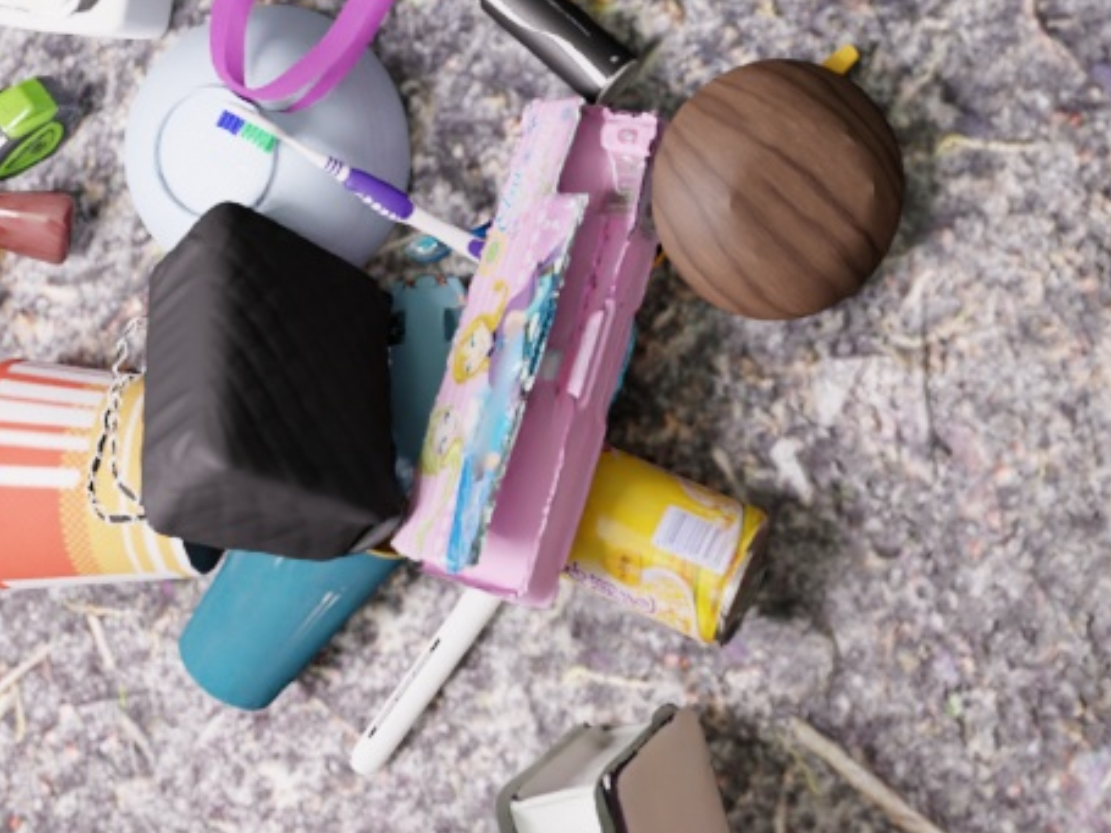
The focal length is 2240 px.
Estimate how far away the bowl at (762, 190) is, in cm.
99.9
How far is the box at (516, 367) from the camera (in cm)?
102.0
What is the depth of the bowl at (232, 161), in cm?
111.0
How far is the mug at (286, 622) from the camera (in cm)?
111.3
